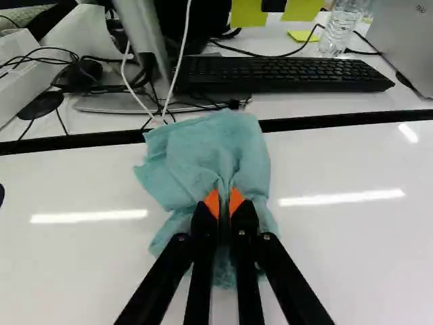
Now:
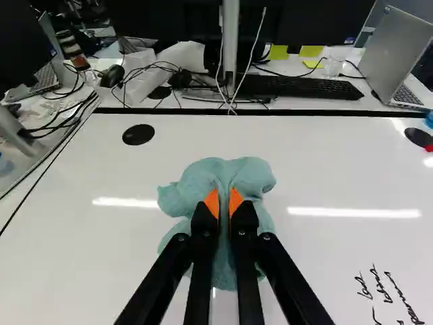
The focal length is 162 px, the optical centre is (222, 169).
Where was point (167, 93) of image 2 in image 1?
[56, 103]
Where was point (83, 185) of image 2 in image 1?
out of view
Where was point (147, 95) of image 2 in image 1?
[18, 113]
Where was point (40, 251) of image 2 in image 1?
out of view
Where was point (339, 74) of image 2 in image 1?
[346, 50]
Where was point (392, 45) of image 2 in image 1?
[430, 1]
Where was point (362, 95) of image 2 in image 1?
[392, 84]
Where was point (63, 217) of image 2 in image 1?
out of view
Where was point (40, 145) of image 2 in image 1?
out of view
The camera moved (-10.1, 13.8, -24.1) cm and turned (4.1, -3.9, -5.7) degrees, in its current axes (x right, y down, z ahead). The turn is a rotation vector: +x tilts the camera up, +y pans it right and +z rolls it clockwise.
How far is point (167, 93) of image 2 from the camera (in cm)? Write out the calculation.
Same point in image 1: (56, 103)
Lens distortion: too large to triangulate
Estimated depth ≈ 58.5 cm
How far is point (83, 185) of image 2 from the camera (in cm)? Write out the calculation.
Same point in image 1: out of view, so can't triangulate
Estimated depth ≈ 36.5 cm
